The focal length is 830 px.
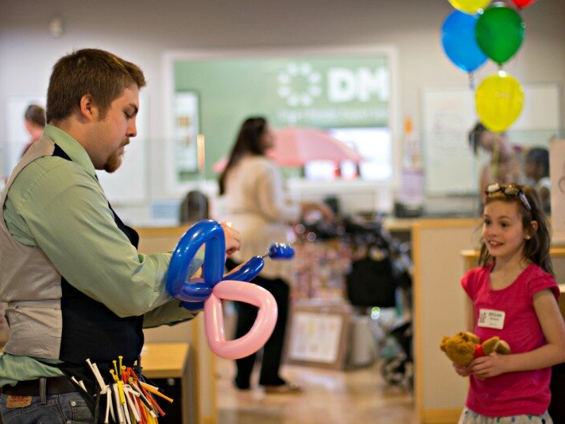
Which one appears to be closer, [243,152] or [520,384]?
[520,384]

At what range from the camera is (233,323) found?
6.06 metres

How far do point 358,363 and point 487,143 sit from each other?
92.3 inches

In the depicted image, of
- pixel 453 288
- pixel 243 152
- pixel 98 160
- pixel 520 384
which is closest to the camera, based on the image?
pixel 98 160

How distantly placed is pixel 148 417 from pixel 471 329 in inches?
51.6

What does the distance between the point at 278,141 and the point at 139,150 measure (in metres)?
2.94

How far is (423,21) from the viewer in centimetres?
775

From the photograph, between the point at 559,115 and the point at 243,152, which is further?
the point at 559,115

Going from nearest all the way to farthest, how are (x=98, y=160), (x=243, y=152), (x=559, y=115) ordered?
(x=98, y=160) < (x=243, y=152) < (x=559, y=115)

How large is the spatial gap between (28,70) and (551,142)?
5.71 m

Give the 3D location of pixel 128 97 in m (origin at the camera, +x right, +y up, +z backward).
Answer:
(-0.32, 0.24, -1.73)

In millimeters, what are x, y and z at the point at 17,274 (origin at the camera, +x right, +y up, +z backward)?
(-524, -122, -1645)

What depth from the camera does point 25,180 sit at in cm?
162

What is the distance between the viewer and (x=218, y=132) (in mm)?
8016

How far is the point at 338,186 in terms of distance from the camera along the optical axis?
26.0 ft

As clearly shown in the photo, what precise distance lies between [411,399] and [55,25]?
4.85m

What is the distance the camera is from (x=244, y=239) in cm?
489

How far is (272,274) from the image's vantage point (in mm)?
4844

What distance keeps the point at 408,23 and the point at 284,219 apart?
3.53 m

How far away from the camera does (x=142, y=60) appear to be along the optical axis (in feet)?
25.4

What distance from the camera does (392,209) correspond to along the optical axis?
302 inches

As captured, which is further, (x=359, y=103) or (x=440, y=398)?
(x=359, y=103)

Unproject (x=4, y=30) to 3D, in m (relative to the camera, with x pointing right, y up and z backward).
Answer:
(-2.56, 1.67, -7.68)
